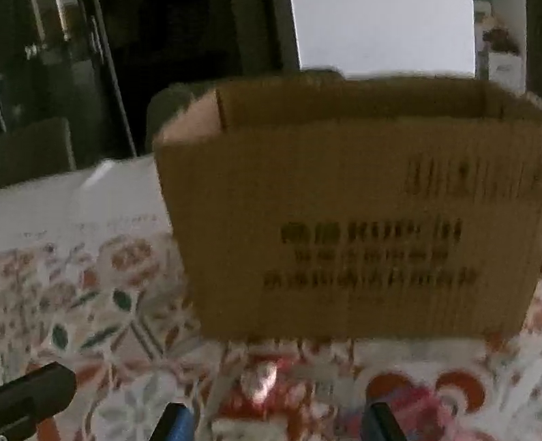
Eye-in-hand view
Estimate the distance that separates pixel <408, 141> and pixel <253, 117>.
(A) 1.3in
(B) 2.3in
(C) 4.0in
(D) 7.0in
(D)
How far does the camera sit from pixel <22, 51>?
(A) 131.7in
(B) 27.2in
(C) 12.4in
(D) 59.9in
(D)
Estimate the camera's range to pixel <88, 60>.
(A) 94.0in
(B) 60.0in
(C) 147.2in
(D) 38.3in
(B)
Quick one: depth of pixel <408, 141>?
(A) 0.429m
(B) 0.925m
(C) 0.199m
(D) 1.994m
(C)
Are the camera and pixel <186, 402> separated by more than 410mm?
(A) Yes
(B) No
(B)
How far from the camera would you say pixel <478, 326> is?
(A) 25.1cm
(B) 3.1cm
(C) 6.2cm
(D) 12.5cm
(A)
